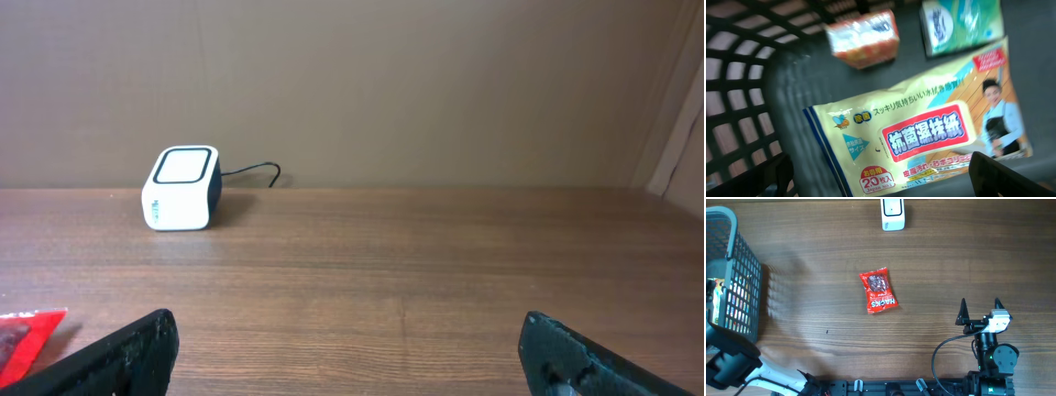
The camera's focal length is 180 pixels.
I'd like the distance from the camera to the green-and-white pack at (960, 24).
~18.4cm

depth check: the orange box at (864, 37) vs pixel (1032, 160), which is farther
pixel (1032, 160)

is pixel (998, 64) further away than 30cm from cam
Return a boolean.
false

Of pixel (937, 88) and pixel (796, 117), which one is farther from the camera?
pixel (796, 117)

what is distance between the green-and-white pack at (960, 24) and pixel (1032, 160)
~18.3cm

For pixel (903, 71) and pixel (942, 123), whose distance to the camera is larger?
pixel (903, 71)

